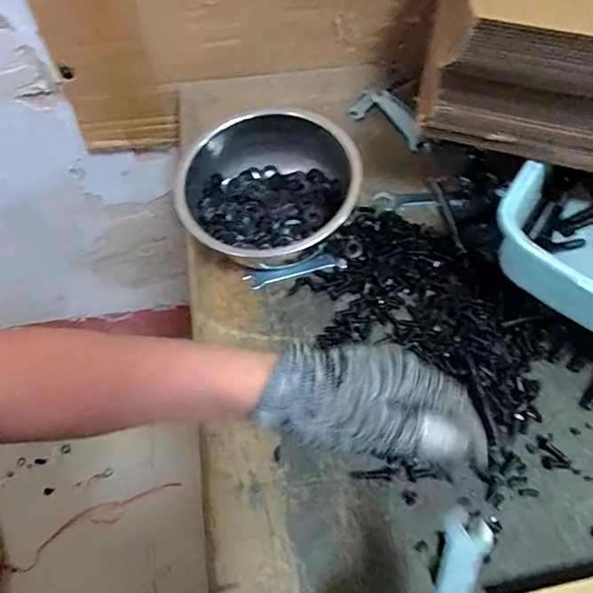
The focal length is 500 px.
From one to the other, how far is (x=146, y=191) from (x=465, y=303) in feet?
1.857

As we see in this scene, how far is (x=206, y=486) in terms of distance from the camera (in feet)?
1.298

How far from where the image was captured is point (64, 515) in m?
1.056

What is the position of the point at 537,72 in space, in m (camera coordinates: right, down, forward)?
(0.179, -0.167, 0.374)

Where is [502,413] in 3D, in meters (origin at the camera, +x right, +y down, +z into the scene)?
(0.172, 0.098, 0.421)

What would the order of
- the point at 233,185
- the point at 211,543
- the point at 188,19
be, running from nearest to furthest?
the point at 211,543
the point at 233,185
the point at 188,19

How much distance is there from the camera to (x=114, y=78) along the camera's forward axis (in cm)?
65.1

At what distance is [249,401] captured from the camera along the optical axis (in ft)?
0.951

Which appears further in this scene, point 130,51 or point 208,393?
point 130,51

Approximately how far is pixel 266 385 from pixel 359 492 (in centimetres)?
15.9

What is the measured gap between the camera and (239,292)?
0.488 metres

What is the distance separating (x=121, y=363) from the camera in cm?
30.0

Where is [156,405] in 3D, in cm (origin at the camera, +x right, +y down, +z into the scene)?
(-8.4, 6.5, 30.1)

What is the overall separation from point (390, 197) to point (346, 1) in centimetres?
26.9

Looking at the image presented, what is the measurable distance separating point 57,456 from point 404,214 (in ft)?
3.160

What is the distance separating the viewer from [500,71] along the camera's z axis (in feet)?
1.238

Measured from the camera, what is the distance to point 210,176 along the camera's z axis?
53.8 centimetres

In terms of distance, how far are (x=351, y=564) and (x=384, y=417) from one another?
0.507 ft

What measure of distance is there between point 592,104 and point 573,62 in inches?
1.85

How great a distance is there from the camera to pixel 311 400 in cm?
28.4

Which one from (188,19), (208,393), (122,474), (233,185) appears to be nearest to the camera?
(208,393)

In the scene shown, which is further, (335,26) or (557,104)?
(335,26)
